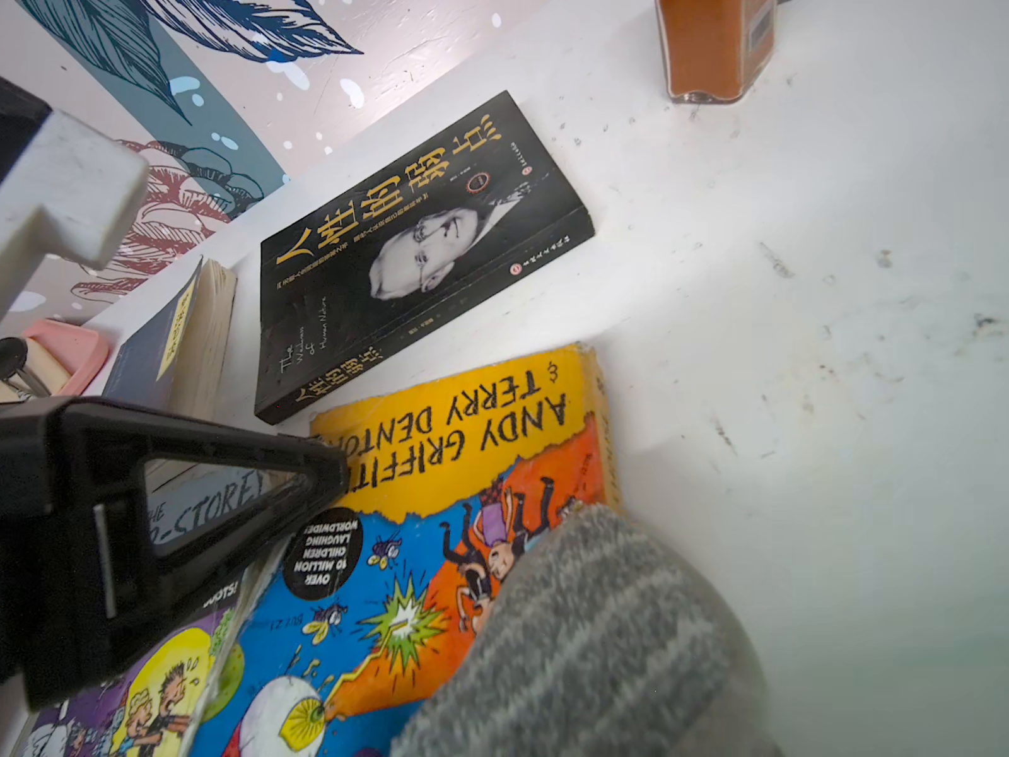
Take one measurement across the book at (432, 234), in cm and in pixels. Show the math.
Physical span ≈ 17.4 cm
Edges: (262, 338), (553, 161)
Apparent span = sqrt((553 - 262)^2 + (338 - 161)^2) = 341 px
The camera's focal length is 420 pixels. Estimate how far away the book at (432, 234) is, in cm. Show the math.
Depth = focal length * physical span / apparent span = 420 * 17.4 / 341 = 21.4 cm
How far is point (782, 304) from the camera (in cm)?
12.9
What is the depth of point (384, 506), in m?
0.138
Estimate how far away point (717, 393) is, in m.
0.124
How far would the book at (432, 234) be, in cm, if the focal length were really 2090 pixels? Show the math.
Depth = focal length * physical span / apparent span = 2090 * 17.4 / 341 = 106.6 cm
